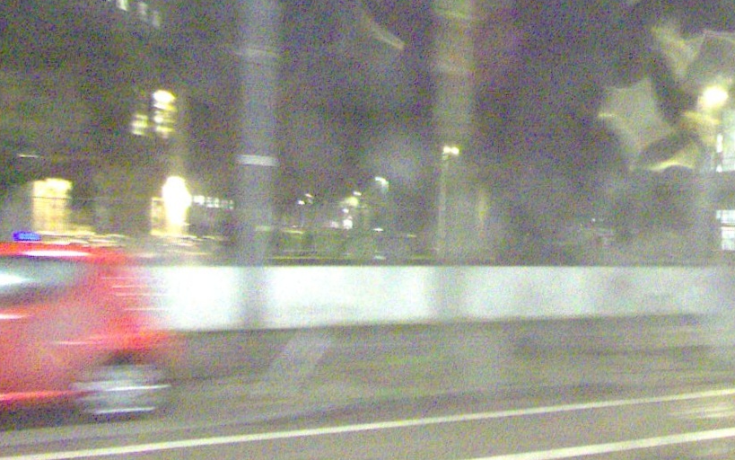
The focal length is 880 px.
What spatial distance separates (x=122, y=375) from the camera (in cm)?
798

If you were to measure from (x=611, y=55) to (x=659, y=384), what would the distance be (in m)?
18.1

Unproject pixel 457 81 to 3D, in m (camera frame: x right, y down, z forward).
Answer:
(0.99, -1.55, 9.58)

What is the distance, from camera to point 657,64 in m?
23.6

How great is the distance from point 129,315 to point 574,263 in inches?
337

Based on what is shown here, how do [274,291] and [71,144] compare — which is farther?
[71,144]

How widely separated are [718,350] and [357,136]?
43.3ft

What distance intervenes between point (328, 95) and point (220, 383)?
12588 millimetres

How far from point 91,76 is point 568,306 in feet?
32.0

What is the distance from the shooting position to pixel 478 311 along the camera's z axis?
14.1m

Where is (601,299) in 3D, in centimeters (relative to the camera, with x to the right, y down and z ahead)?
(403, 116, 1484)

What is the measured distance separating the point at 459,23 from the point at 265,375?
13.5 feet

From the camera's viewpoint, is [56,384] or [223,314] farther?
[223,314]

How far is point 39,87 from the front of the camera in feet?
53.5

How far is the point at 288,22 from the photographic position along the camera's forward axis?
21.3 m

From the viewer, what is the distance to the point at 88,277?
7980 millimetres

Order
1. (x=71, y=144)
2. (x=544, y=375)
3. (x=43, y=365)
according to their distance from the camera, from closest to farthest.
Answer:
(x=43, y=365) → (x=544, y=375) → (x=71, y=144)

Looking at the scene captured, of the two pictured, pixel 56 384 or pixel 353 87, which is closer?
pixel 56 384

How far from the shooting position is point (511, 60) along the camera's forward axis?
21.1 meters

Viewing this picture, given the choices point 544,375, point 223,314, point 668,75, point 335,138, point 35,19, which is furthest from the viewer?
point 335,138

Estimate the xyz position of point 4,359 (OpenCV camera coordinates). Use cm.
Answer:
(-278, 99, 771)

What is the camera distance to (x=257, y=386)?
8.97 m

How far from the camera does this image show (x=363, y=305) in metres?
13.5
